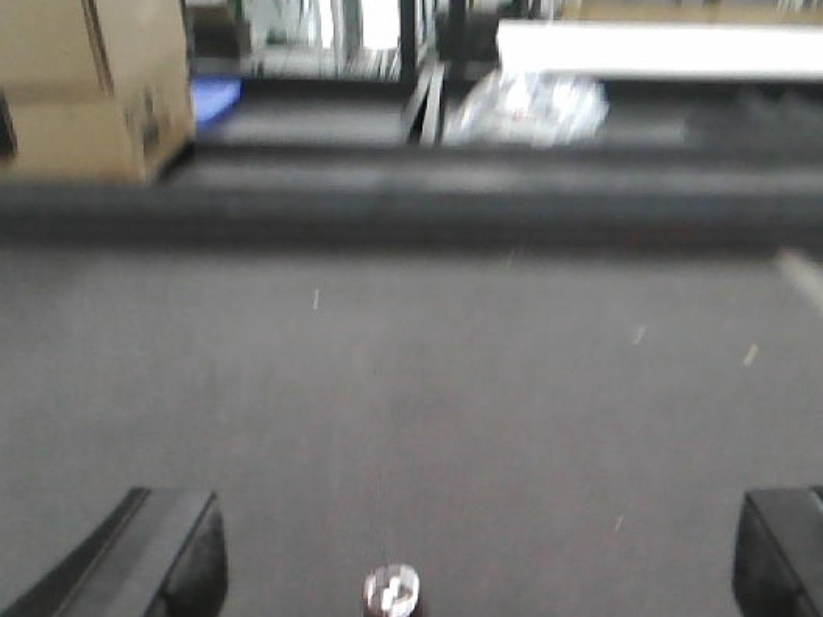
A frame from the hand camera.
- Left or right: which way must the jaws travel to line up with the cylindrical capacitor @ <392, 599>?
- Left
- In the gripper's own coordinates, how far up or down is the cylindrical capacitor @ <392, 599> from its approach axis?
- 215 mm down
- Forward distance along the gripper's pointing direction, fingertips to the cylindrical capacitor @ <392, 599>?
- 238 mm
